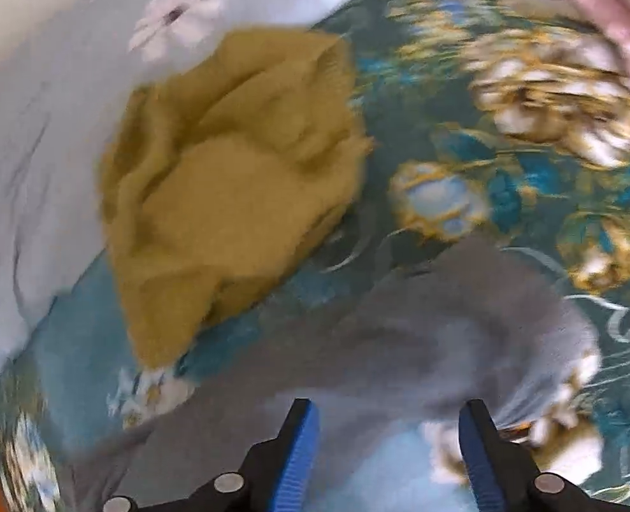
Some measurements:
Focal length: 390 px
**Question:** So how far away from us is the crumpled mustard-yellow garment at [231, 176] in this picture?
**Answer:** around 33.4 centimeters

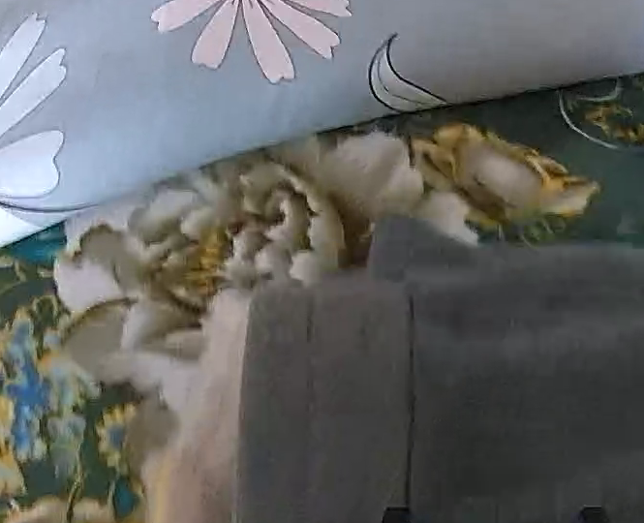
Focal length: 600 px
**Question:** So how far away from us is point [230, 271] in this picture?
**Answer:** around 36.6 centimeters

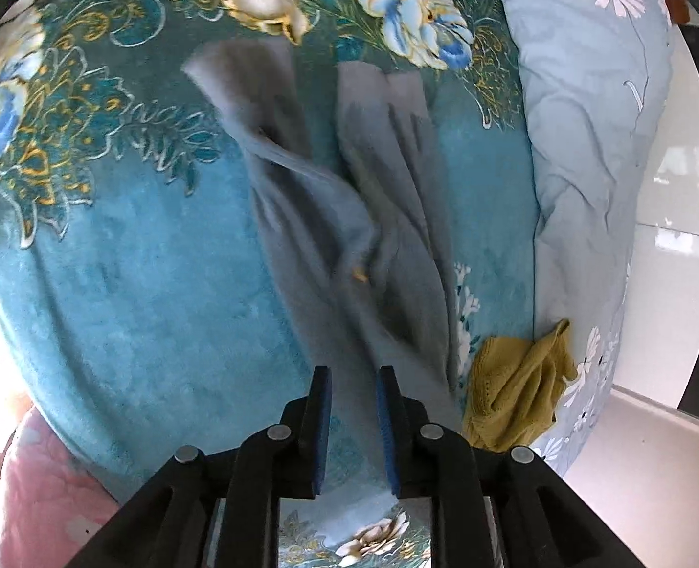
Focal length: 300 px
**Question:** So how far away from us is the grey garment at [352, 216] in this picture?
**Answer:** around 26.0 centimeters

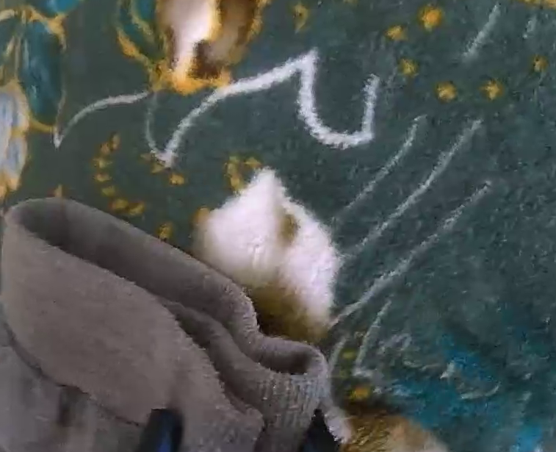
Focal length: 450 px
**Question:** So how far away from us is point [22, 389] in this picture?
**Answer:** around 14.0 centimeters

